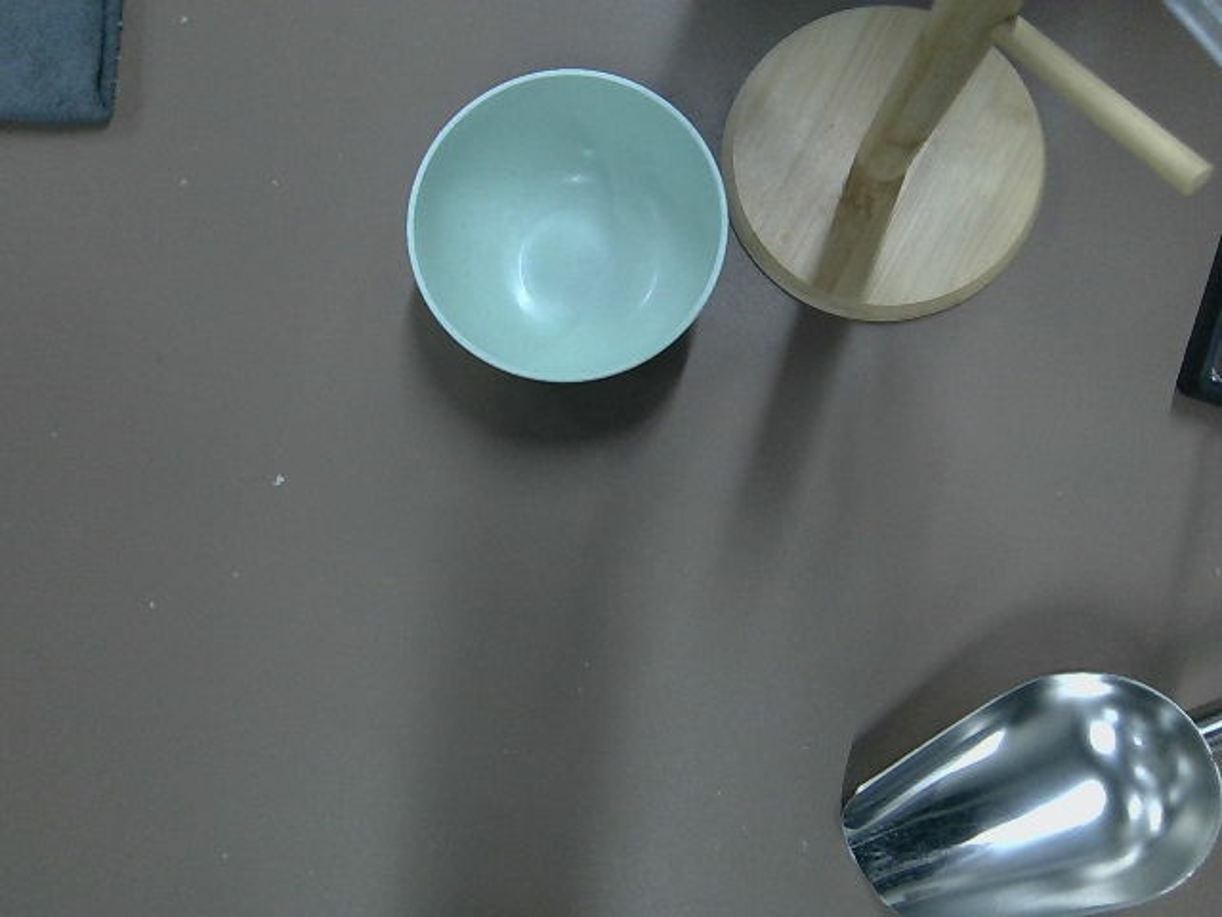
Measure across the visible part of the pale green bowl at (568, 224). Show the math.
Physical span ≈ 13.4 cm
Opposite edges: (406, 238), (724, 213)
Span in the image = √((724 − 406)² + (238 − 213)²) = 319 px
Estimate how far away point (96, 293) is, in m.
0.434
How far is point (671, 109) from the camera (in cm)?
37.2
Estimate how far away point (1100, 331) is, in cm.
41.3
